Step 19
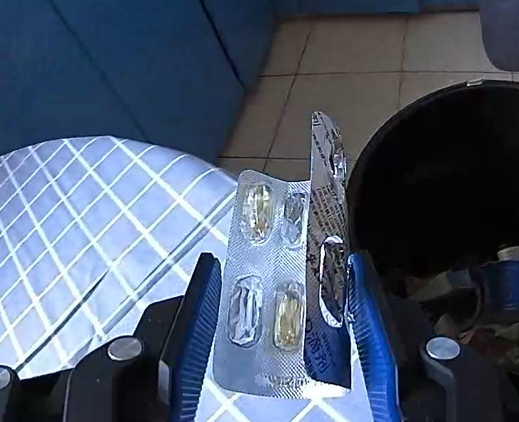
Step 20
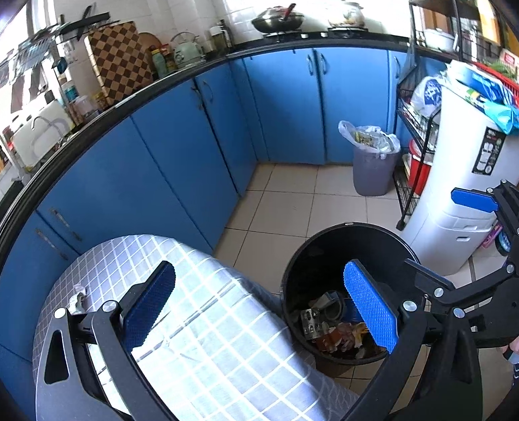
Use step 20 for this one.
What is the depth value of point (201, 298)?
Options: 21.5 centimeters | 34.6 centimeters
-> 21.5 centimeters
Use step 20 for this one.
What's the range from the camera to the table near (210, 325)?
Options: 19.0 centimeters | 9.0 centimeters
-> 19.0 centimeters
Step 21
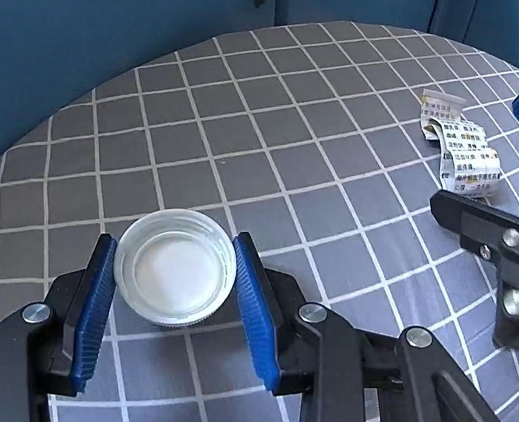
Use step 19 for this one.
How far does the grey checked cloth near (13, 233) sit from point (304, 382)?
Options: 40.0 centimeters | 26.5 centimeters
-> 26.5 centimeters
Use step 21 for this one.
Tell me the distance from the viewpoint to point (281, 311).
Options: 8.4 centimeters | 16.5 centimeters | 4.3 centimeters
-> 8.4 centimeters
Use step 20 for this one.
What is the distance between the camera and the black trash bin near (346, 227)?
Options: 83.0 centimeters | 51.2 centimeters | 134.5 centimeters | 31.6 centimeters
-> 31.6 centimeters
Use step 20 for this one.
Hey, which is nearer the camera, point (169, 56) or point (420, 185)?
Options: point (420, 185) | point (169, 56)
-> point (420, 185)
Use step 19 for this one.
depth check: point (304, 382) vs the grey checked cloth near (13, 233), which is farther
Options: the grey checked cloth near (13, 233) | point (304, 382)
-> the grey checked cloth near (13, 233)
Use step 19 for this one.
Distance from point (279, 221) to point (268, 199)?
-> 1.1 centimeters.
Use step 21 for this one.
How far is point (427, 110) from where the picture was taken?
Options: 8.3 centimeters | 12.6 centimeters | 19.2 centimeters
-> 19.2 centimeters
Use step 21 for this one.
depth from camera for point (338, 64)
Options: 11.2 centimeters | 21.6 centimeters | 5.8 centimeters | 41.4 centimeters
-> 21.6 centimeters
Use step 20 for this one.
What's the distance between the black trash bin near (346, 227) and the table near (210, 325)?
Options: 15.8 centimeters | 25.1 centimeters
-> 25.1 centimeters
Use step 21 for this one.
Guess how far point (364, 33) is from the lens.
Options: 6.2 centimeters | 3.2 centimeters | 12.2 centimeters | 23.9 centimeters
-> 23.9 centimeters
